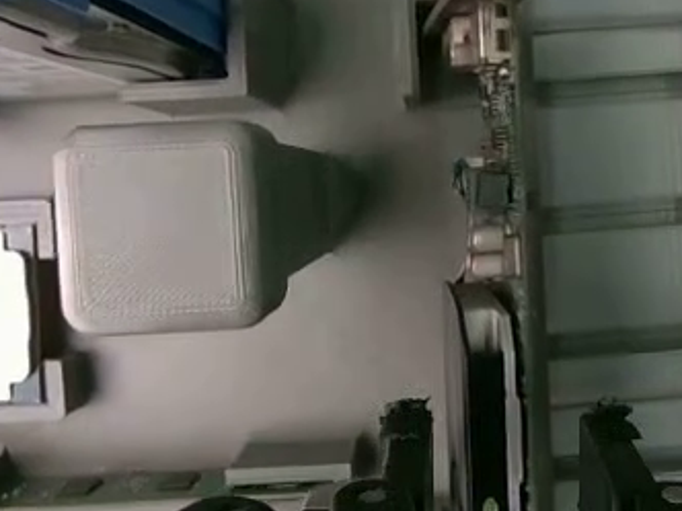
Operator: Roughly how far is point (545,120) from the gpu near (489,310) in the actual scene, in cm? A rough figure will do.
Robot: about 9cm
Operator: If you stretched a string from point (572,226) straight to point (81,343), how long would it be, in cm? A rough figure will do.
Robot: about 16cm
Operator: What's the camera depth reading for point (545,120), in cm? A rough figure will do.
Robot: about 25cm
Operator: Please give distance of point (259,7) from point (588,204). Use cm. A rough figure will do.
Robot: about 11cm
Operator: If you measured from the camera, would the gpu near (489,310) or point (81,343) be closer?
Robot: the gpu near (489,310)
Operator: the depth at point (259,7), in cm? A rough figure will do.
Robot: about 22cm
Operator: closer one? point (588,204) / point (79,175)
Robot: point (79,175)
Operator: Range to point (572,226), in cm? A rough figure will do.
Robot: about 25cm
